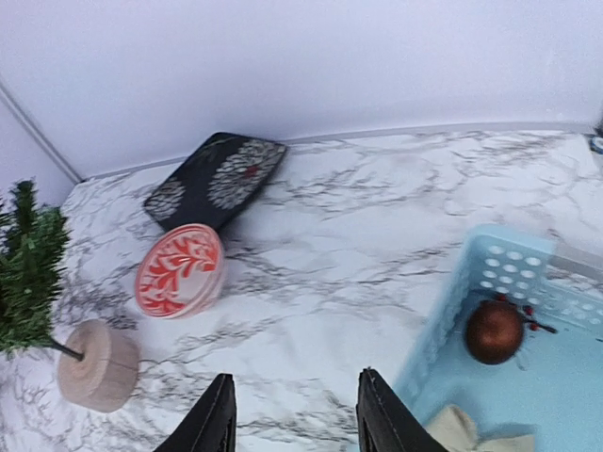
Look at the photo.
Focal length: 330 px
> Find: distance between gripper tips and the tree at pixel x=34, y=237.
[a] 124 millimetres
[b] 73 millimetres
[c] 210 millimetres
c
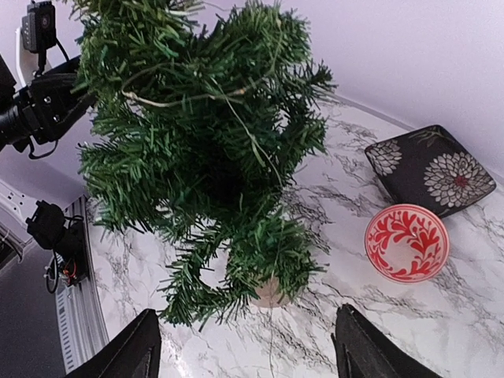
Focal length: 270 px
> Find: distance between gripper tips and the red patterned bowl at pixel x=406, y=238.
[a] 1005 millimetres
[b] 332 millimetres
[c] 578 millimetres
b
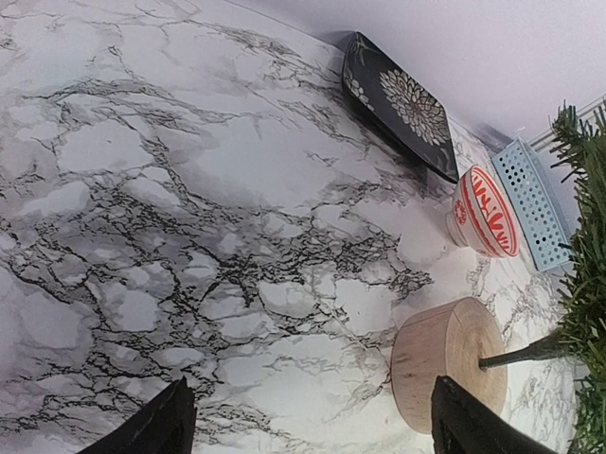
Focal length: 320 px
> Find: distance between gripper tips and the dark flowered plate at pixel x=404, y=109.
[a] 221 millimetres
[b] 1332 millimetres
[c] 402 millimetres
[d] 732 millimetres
c
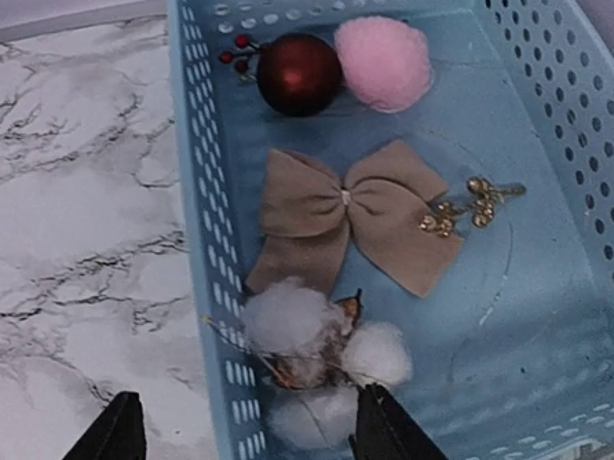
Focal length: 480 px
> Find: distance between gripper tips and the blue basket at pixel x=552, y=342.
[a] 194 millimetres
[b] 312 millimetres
a
